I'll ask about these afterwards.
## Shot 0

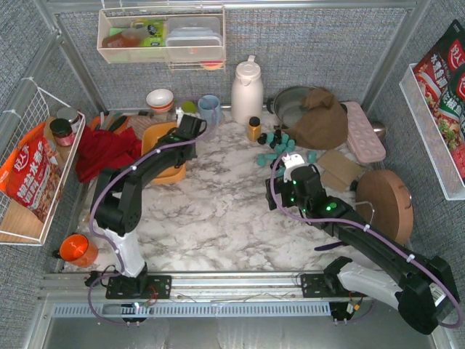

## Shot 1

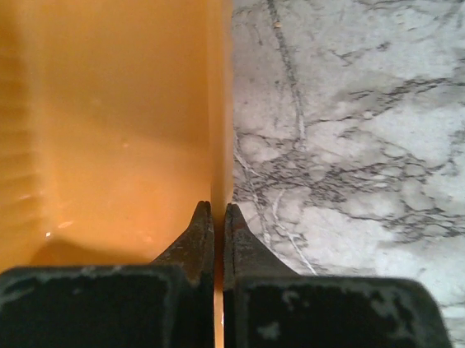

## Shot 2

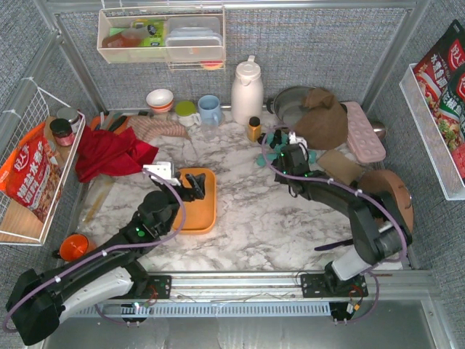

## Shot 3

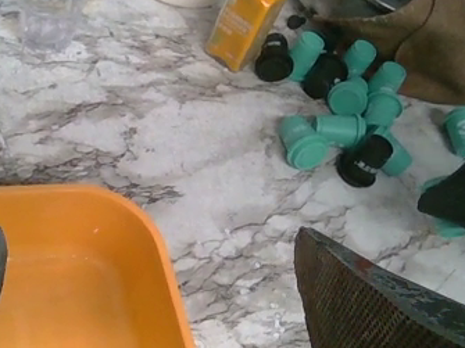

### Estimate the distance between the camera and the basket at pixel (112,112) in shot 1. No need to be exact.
about 22 cm

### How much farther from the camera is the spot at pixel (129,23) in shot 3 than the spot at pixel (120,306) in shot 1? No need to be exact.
49 cm

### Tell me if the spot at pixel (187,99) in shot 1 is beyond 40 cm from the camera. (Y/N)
N

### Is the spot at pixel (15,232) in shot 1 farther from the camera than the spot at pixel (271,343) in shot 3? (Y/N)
N

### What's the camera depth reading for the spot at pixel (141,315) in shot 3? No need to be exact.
about 33 cm

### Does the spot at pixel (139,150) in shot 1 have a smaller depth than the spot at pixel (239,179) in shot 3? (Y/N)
Y

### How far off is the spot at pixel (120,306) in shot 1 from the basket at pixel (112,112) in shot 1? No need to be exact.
about 20 cm

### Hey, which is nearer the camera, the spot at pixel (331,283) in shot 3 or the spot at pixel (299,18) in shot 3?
the spot at pixel (331,283) in shot 3

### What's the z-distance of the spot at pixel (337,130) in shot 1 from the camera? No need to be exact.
about 22 cm

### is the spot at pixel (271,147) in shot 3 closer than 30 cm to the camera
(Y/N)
N

